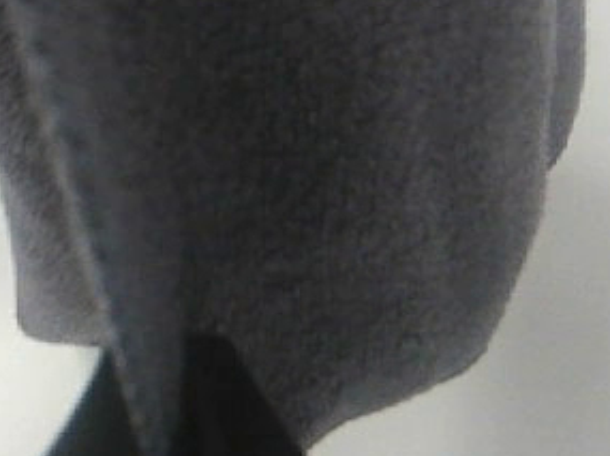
the spot at (531, 309) distance from viewpoint: 304 millimetres
the spot at (523, 315) distance from viewpoint: 303 millimetres
the spot at (514, 296) distance from viewpoint: 306 millimetres
the spot at (596, 142) distance from viewpoint: 330 millimetres
the spot at (602, 390) distance from viewpoint: 293 millimetres
the spot at (596, 52) distance from viewpoint: 346 millimetres
